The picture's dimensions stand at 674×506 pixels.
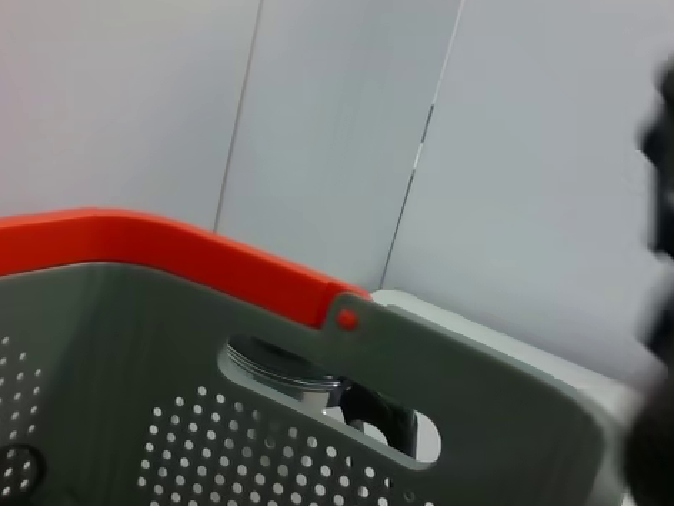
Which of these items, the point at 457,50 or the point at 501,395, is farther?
the point at 457,50

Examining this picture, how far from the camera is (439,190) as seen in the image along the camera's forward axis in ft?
3.176

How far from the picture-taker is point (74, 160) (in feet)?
1.568

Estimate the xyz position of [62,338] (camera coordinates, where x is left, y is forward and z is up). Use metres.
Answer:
(0.128, 0.400, -0.040)

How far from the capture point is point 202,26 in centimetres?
53.5

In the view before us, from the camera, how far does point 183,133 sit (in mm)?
561

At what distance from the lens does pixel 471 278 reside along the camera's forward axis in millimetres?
973

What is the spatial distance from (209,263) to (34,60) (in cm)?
13.4

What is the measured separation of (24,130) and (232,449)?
19.1 cm

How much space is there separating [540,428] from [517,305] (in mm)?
624

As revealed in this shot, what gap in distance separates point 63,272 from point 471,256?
64.1 centimetres

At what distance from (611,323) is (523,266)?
0.348ft

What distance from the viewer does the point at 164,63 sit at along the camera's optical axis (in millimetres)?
517

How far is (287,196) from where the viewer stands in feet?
2.387

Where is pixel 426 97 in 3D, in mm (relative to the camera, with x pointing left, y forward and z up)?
(-94, 928, 163)

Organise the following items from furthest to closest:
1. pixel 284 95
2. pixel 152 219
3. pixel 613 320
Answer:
pixel 613 320
pixel 284 95
pixel 152 219

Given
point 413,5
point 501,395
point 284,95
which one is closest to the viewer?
point 501,395

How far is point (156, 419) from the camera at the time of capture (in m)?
0.428

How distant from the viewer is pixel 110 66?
1.561ft

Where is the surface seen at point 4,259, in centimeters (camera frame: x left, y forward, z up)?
(13.8, 35.8, -0.3)

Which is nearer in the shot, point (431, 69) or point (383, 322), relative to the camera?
point (383, 322)

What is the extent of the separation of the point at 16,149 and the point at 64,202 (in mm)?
53

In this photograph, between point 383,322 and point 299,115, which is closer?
point 383,322
